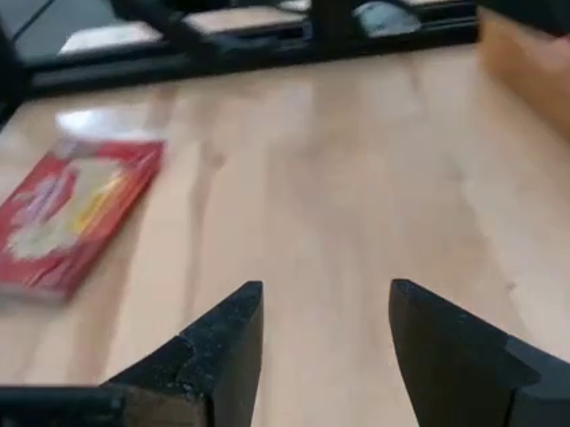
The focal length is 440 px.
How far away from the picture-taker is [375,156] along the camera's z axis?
34.0 centimetres

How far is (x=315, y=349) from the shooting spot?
232 millimetres

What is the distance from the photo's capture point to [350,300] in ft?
0.83

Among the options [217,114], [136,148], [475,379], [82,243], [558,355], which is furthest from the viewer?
[217,114]

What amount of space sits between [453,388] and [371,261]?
0.20 m

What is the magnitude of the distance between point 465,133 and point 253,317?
315 millimetres

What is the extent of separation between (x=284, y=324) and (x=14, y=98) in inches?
16.46

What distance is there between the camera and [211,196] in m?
0.33

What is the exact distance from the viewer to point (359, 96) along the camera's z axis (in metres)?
0.41

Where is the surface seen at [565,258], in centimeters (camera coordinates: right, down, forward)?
(16.6, 2.7, 25.5)

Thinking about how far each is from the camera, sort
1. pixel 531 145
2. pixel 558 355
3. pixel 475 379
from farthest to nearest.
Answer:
1. pixel 531 145
2. pixel 558 355
3. pixel 475 379

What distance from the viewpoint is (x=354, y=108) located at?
39.1cm

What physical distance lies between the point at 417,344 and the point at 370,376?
14.5 centimetres

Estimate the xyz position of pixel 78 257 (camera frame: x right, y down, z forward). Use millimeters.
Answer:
(-137, 29, 285)

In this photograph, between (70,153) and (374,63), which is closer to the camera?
(70,153)

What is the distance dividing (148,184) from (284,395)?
0.21 metres

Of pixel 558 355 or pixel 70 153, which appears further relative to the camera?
pixel 70 153

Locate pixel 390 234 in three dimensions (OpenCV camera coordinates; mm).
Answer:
(69, 14, 283)

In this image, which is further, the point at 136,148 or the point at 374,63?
the point at 374,63

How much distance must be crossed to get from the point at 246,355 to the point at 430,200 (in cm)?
24.7

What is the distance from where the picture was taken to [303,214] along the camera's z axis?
306mm

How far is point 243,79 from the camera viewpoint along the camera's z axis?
45.2 centimetres

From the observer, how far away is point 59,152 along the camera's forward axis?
37.4cm
